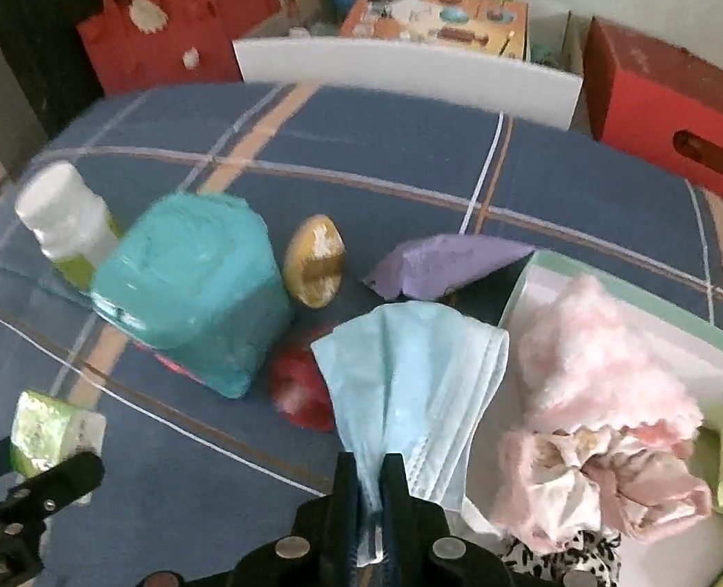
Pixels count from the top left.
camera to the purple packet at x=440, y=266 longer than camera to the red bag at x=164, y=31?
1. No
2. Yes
1
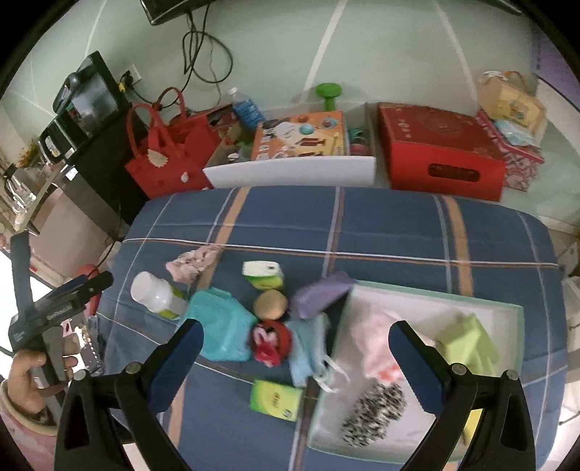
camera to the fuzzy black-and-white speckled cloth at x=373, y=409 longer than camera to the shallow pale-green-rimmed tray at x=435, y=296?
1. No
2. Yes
1
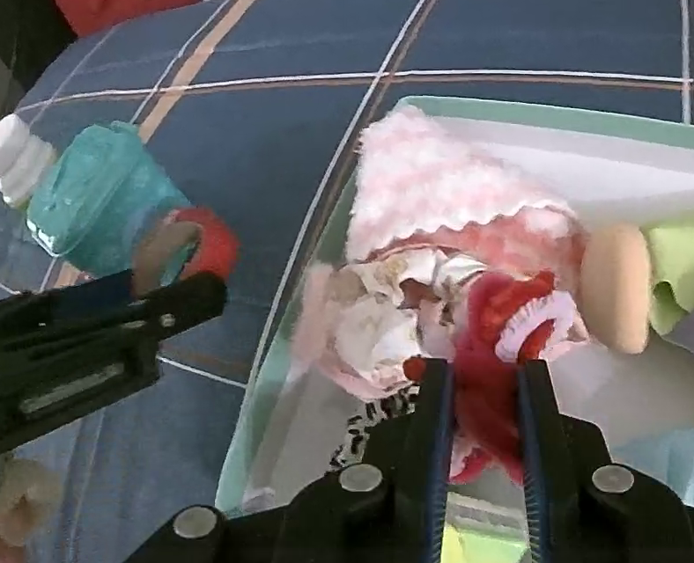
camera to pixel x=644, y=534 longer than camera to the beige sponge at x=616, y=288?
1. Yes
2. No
2
